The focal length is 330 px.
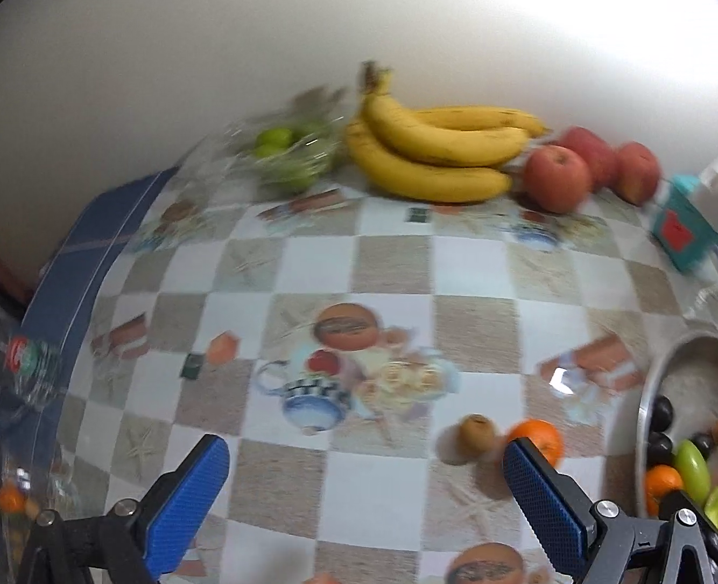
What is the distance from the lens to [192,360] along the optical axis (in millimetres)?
251

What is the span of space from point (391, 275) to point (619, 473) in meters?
0.24

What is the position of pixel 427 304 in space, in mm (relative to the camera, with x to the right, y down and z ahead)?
(52, 9, 249)

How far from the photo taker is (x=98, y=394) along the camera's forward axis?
24.4 centimetres

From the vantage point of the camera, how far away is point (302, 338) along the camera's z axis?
9.82 inches

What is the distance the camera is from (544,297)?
0.24m

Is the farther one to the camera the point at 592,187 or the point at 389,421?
the point at 592,187

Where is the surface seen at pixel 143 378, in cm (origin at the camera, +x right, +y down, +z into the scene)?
(-19.6, 7.1, 24.7)

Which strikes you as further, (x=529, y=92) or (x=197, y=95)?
(x=197, y=95)

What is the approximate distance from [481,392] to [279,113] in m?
0.41

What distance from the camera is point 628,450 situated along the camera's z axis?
6.34 inches

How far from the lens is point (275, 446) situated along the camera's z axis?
0.20 meters

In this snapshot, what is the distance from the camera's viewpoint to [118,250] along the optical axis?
14.29 inches

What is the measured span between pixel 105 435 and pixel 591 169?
1.855 ft

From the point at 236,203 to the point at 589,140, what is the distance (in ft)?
1.36

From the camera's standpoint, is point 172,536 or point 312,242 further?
point 312,242

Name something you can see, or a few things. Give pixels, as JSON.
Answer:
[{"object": "bowl", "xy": [690, 359]}]

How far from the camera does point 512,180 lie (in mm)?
329
